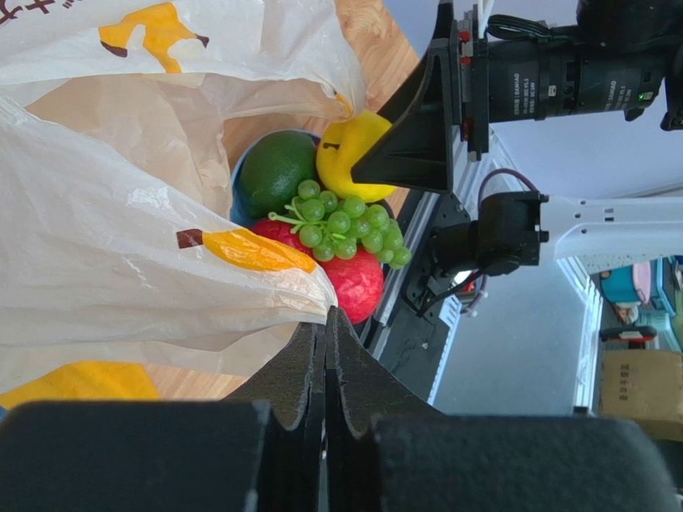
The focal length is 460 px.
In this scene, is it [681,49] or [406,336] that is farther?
[406,336]

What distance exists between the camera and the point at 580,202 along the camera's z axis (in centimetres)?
50.3

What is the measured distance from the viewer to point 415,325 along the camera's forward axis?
1.884 ft

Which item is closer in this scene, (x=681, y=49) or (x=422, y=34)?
(x=681, y=49)

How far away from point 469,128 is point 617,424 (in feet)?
1.067

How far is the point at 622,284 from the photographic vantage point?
3.241 meters

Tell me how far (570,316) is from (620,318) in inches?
116.18

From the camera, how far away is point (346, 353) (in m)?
0.105

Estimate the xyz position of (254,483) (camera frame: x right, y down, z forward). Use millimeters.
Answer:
(-6, 15, 31)

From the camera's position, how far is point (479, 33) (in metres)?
0.299

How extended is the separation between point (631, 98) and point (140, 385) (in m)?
0.389

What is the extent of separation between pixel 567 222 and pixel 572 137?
0.362 metres

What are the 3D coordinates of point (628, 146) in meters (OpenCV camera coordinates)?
(0.466, -0.177, 0.761)

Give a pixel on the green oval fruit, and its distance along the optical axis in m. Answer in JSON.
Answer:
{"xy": [275, 171], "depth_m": 0.387}

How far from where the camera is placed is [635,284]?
3.188m

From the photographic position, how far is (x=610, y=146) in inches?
30.38

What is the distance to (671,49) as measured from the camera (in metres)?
0.281
